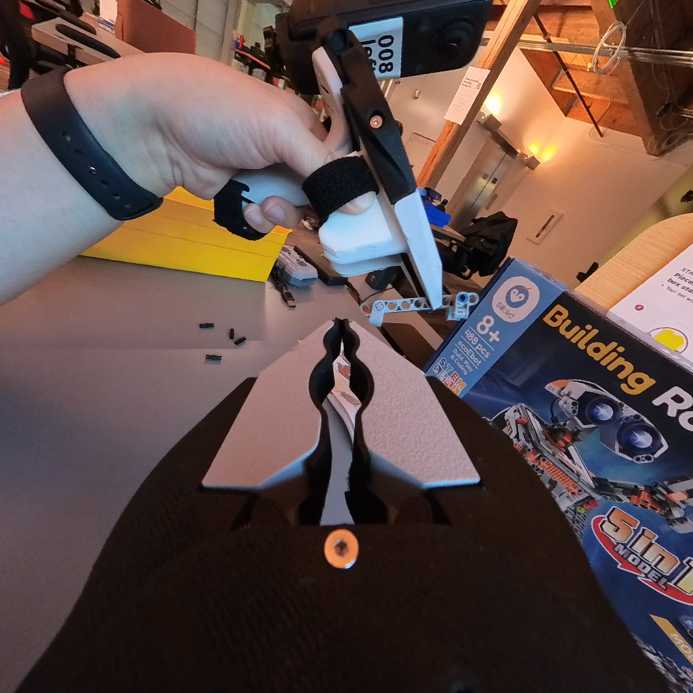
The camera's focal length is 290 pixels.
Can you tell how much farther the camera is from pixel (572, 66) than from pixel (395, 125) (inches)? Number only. 171.1
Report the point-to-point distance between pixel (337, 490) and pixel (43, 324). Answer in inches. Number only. 12.3
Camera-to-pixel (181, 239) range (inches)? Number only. 15.2
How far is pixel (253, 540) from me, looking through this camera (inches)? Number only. 2.0
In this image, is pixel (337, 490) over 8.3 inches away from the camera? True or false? true
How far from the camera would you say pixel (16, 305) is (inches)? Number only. 10.7
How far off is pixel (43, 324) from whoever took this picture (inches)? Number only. 10.6
